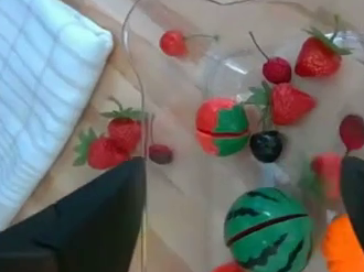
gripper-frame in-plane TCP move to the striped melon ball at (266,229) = right: 1.9 centimetres, down: 9.6 centimetres
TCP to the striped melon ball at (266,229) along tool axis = 9.1 centimetres
